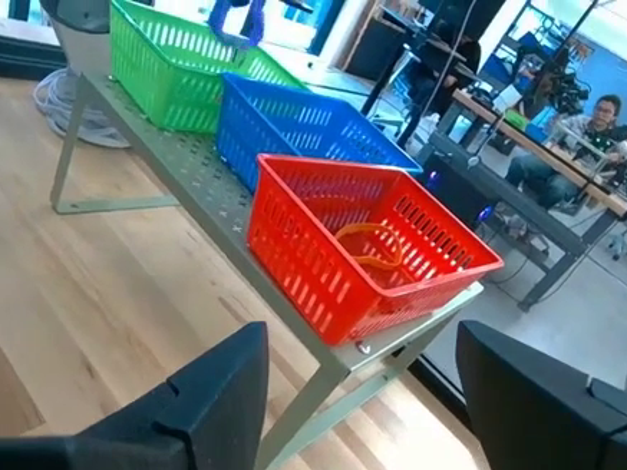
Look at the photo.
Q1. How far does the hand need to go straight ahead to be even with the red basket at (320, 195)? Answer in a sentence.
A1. The remaining forward travel before the fingers are even with the red basket at (320, 195) is 210mm.

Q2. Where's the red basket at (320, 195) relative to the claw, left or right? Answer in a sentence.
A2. Relative to the end effector, the red basket at (320, 195) falls on the left.

